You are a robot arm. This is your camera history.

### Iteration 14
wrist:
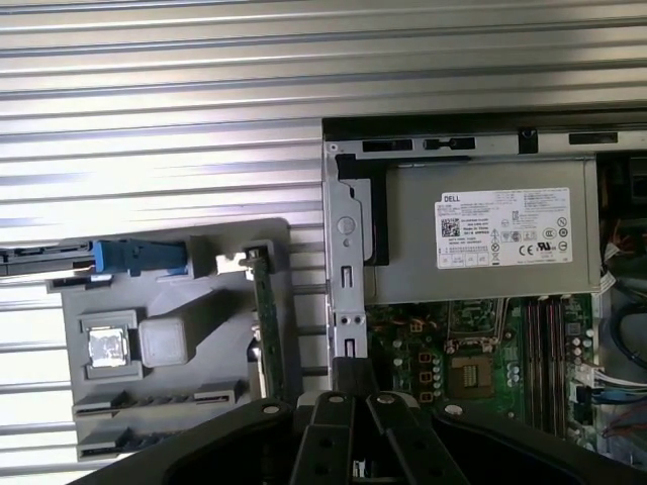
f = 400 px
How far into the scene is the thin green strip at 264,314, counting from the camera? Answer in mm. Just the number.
309
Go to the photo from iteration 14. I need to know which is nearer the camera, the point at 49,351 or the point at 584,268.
point at 584,268

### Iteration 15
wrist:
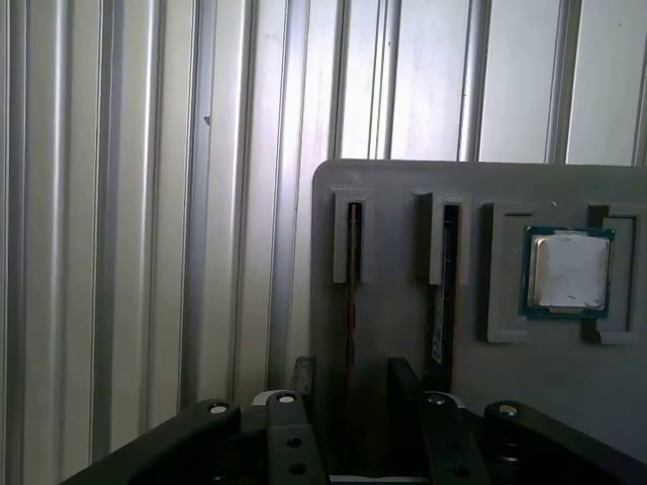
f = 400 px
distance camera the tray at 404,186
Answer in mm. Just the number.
170
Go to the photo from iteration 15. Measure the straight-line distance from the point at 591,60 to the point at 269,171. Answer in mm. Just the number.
150

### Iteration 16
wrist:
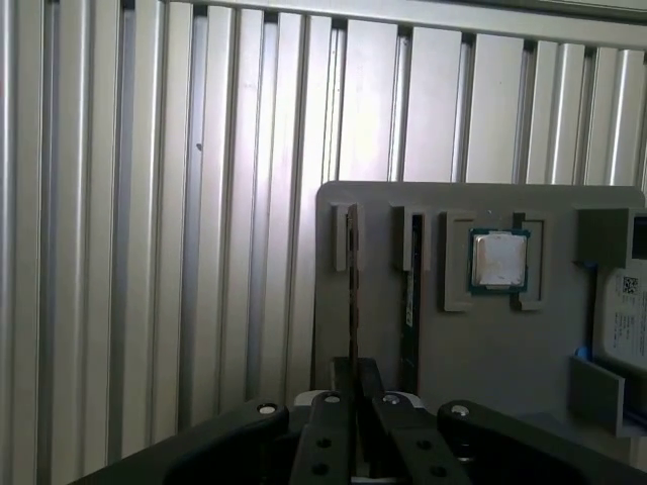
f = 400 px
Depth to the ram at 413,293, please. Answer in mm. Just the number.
223

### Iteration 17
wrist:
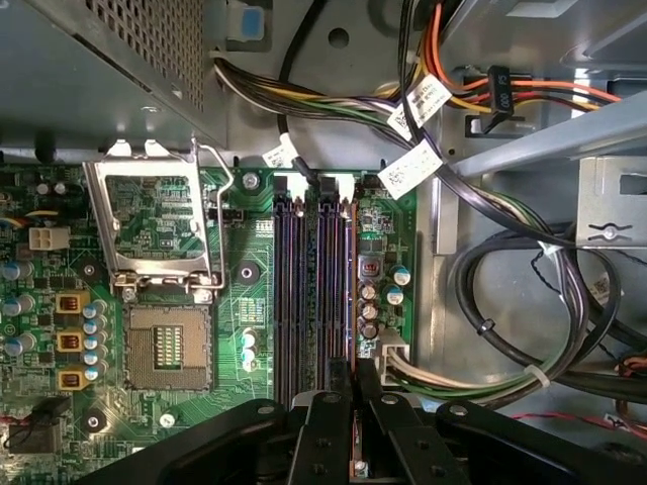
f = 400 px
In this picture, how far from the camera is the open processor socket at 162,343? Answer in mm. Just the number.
191
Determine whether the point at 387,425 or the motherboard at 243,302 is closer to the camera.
point at 387,425
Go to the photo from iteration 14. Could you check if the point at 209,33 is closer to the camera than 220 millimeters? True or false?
False.
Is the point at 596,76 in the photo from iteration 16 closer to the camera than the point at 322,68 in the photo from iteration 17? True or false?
False.
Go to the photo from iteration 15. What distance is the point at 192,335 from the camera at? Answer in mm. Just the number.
181
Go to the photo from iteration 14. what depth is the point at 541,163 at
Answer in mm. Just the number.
224
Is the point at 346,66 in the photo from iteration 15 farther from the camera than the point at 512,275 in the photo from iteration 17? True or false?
False.
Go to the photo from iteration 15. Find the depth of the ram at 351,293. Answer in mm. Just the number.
170
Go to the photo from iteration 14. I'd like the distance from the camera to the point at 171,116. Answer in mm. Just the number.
377
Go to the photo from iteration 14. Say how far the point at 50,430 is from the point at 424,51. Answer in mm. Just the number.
509
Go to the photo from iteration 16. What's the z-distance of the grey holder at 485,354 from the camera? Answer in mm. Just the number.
244
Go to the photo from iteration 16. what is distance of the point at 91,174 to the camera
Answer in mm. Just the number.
226
